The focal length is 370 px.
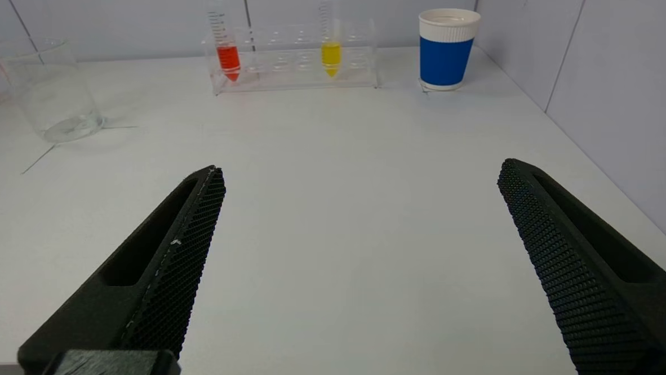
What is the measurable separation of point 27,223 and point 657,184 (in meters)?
0.54

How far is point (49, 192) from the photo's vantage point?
36.5cm

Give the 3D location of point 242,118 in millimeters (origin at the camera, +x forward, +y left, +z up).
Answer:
(468, 115, 88)

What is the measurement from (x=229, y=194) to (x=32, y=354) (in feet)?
0.94

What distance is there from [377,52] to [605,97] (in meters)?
0.38

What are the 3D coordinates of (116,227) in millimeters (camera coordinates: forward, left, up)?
(318, 188, -35)

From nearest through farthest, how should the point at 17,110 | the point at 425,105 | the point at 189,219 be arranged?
the point at 189,219 < the point at 425,105 < the point at 17,110

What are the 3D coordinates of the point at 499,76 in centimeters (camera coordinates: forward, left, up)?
(53.5, -24.4, 16.2)

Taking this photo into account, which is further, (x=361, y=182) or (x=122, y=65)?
(x=122, y=65)

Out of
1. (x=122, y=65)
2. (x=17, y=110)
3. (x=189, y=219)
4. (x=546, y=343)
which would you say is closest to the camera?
(x=189, y=219)

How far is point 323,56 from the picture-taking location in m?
0.51

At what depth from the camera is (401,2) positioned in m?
0.63

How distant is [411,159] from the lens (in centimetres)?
38.1

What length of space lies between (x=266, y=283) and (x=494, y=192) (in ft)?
0.71

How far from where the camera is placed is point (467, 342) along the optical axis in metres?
0.22

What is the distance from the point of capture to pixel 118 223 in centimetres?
32.2

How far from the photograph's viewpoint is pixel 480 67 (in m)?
0.56

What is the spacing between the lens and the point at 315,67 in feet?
1.86

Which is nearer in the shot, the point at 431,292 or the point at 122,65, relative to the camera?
the point at 431,292

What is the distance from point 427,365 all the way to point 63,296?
0.26m

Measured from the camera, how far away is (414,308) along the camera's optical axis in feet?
0.80

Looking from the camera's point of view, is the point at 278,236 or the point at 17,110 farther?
the point at 17,110

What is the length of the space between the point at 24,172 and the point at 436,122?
46.3cm
